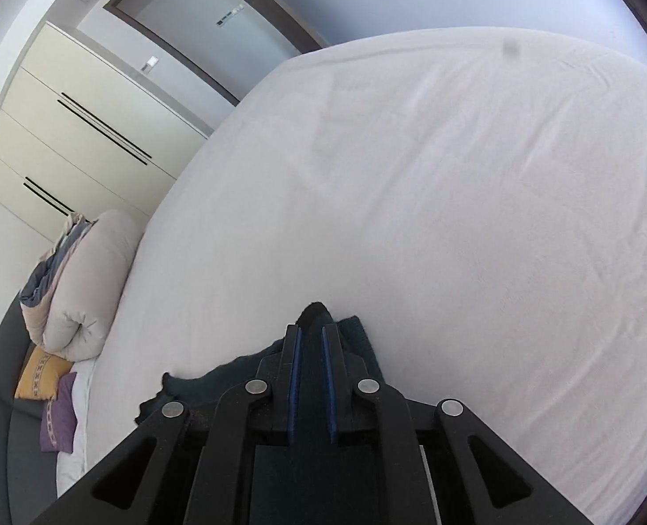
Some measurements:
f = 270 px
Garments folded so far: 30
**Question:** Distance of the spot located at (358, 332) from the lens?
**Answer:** Roughly 5.1 inches.

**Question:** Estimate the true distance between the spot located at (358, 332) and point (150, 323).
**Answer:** Roughly 16.5 inches.

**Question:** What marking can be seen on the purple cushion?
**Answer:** A decorative patterned stripe

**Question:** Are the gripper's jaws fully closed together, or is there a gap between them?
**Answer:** The gripper is slightly open, with a narrow gap between its jaws.

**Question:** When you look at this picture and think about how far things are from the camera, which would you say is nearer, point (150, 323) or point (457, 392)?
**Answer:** Point (457, 392).

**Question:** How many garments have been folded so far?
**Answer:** 30 garments

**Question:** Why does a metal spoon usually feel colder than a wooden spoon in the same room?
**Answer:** Metal conducts heat away from your hand faster than wood does.

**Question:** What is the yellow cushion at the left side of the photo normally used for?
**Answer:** It is normally used for resting or leaning on comfortably.

